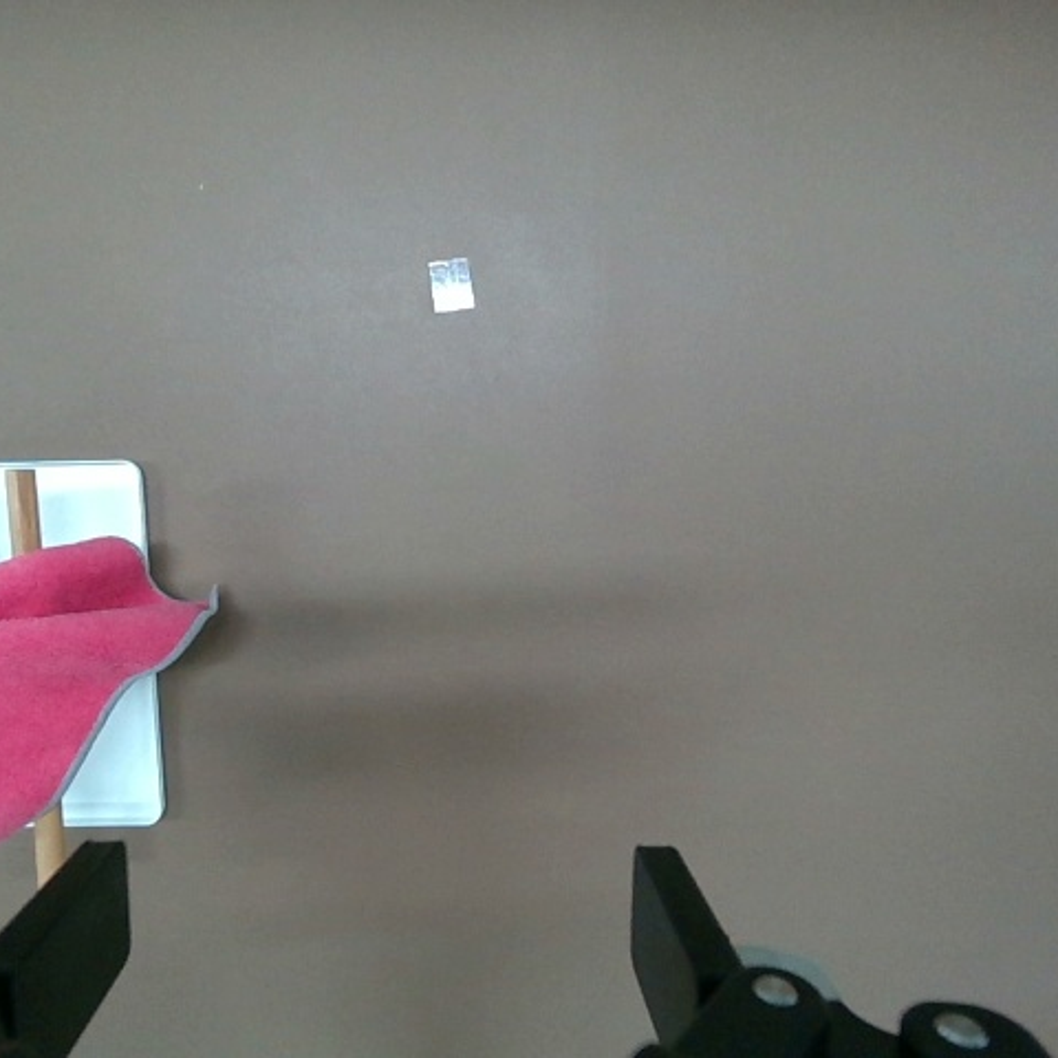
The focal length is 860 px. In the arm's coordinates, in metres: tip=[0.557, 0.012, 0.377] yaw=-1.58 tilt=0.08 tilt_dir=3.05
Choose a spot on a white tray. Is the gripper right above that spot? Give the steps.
White tray: pixel (91, 501)
Going straight down, the gripper lands at: (426, 538)
Gap right in the picture ≈ -0.209 m
Gap up in the picture ≈ 0.028 m
Picture right, in the arm's axes = (cos(yaw), sin(yaw)) = (cos(-1.58), sin(-1.58)) = (-0.009, -1.000)
Picture up, in the arm's axes = (-sin(yaw), cos(yaw)) = (1.000, -0.009)
Move = gap right * picture right + gap up * picture up = -0.209 * (-0.009, -1.000) + 0.028 * (1.000, -0.009) = (0.030, 0.209) m
Target = tip + move = (0.557, 0.012) + (0.030, 0.209) = (0.587, 0.221) m
Length of the move = sqrt(0.030^2 + 0.209^2) = 0.211 m
Lined up (within 0.02 m)? 0.211 >= 0.02, so no
